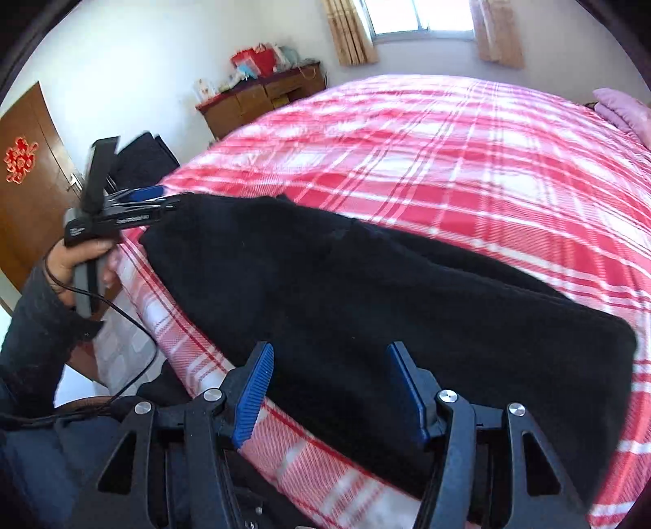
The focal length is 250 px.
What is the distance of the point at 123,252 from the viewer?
14.50 inches

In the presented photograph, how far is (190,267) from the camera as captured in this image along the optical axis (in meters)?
0.267

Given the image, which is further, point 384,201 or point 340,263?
point 384,201

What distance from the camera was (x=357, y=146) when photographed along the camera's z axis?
358mm

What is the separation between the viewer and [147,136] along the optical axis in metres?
1.393

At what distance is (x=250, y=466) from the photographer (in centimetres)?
13.8

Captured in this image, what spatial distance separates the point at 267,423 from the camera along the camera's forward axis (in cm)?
14.8

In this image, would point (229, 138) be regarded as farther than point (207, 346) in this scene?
Yes

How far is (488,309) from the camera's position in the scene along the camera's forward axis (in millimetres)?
136

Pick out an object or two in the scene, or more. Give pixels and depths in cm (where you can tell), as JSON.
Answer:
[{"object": "wooden dresser", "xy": [261, 100], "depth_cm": 158.4}, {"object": "brown door", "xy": [30, 176]}, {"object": "red plaid bedspread", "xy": [468, 163], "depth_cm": 25.6}, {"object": "black cable", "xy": [134, 326]}]

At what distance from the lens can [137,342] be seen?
1.155 meters

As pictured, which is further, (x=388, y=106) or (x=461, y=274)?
(x=388, y=106)

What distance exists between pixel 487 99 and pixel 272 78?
1.880 m

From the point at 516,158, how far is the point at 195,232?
0.454 metres

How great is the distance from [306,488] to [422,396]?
4.19 inches

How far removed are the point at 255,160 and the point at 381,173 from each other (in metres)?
0.279

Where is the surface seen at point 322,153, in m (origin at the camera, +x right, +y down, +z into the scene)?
(-0.009, -0.207, 0.370)

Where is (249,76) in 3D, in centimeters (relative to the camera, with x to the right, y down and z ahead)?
(-70.1, -181.4, 158.4)
